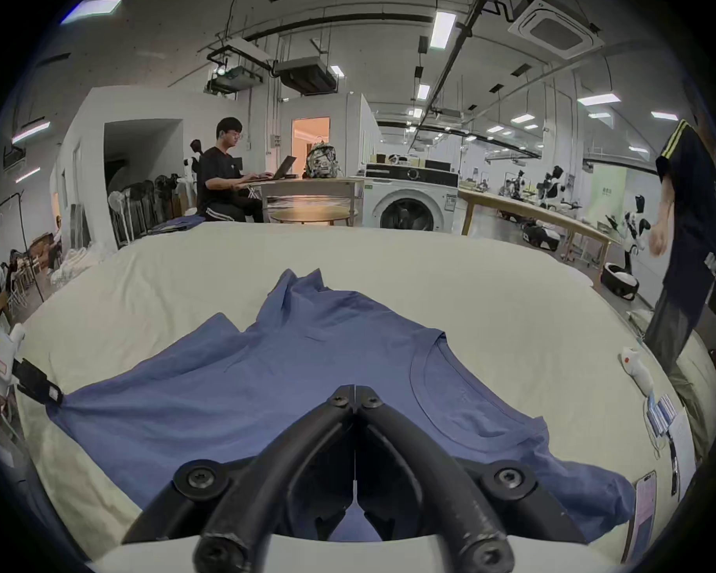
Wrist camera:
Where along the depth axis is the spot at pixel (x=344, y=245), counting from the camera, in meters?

approximately 0.69 m

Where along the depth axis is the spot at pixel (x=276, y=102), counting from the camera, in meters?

approximately 4.57 m

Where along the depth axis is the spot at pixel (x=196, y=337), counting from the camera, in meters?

approximately 0.29 m

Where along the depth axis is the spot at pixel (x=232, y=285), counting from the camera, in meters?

approximately 0.45 m

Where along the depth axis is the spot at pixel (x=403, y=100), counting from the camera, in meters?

approximately 6.00 m

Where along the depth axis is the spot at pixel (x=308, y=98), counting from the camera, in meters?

approximately 4.70 m

